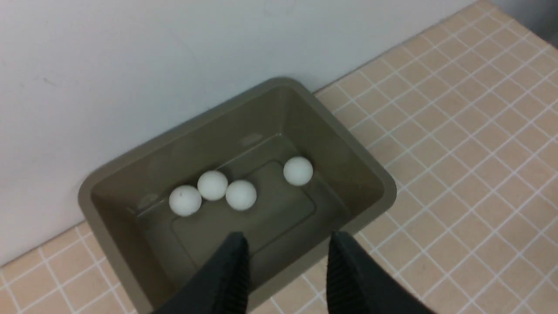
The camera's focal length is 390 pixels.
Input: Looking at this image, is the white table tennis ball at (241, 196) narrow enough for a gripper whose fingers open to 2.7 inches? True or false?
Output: true
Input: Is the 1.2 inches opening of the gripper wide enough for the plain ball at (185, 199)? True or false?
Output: false
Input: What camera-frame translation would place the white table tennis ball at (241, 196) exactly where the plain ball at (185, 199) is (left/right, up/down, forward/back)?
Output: left 2.8 inches, down 0.1 inches, back 0.1 inches
